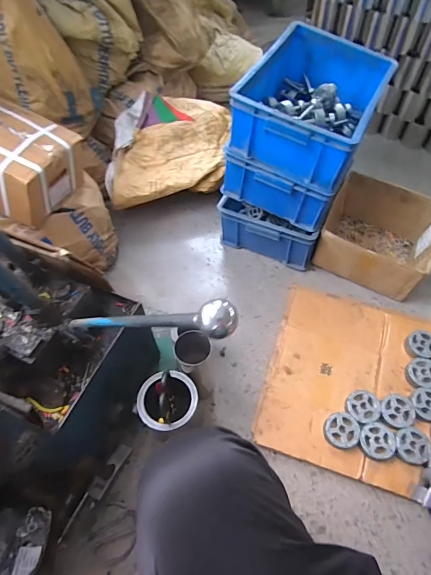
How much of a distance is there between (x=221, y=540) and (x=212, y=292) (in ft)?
2.598

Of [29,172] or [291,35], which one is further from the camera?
[291,35]

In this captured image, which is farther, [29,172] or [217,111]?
[217,111]

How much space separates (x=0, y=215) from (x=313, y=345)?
0.864 metres

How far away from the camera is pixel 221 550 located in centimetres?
33.8

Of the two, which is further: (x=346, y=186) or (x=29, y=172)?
(x=346, y=186)

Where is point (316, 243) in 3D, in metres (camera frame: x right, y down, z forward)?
(0.291, -0.124, 1.046)

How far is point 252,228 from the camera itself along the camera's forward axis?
1074 mm

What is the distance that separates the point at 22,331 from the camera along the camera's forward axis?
0.623 meters

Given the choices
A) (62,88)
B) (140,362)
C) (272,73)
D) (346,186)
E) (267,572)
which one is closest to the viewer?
(267,572)

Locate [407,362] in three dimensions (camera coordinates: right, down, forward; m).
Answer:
(0.505, 0.197, 0.932)

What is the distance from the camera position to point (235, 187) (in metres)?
1.038

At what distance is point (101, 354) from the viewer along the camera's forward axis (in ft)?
2.333

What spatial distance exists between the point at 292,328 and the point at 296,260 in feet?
0.762

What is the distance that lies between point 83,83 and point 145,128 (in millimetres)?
211

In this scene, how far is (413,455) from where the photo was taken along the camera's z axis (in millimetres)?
788

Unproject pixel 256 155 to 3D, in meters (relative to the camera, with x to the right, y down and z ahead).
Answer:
(0.101, -0.319, 0.916)

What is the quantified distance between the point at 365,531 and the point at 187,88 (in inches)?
62.38

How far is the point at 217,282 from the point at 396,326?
53.1cm

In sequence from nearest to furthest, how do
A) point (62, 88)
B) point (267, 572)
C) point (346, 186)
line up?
point (267, 572)
point (62, 88)
point (346, 186)

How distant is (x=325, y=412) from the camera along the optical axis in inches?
34.06

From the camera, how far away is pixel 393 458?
2.590 feet

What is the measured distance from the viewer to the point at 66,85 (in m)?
1.093
